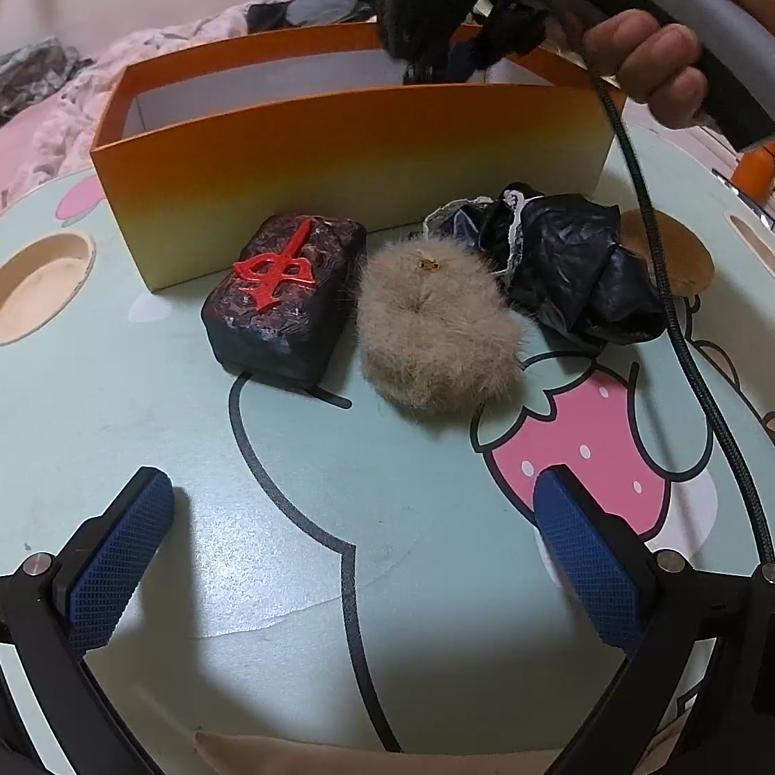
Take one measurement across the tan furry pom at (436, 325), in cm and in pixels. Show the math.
Actual size ≈ 4.4 cm
Endpoints: (357, 325), (520, 325)
Size in pixels = 520 - 357 = 163 px
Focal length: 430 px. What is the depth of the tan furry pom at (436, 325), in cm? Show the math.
Distance = focal length × actual size / size in pixels = 430 × 4.4 / 163 = 11.6 cm
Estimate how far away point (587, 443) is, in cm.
12.0
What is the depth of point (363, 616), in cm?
9.2
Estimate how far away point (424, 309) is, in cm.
11.5
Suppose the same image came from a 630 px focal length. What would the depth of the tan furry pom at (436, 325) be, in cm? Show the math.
Distance = focal length × actual size / size in pixels = 630 × 4.4 / 163 = 17.0 cm
